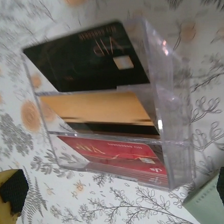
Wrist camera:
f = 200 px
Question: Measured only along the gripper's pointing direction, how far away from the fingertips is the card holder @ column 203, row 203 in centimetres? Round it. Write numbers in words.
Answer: Three centimetres.

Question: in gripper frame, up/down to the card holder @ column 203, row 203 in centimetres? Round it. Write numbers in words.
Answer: Six centimetres down.

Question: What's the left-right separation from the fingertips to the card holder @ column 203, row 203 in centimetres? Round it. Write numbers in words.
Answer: Six centimetres to the right.

